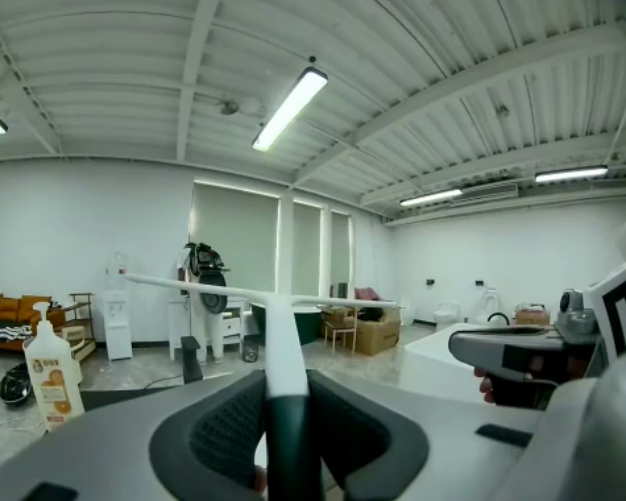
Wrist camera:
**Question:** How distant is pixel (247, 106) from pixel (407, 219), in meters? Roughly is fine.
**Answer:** Straight-line distance, pixel (407, 219) to pixel (247, 106): 5.34 m.

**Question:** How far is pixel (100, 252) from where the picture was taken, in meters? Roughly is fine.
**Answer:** From the lens, pixel (100, 252) is about 2.00 m away.

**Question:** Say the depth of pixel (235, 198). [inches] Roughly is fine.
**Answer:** The z-distance from the camera to pixel (235, 198) is 140 in.

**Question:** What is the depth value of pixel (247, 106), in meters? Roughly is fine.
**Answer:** The z-distance from the camera to pixel (247, 106) is 1.73 m.

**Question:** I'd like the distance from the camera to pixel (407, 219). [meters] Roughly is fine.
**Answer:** From where the picture was taken, pixel (407, 219) is about 5.80 m away.

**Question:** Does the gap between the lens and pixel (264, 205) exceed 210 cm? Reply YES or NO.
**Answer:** YES.

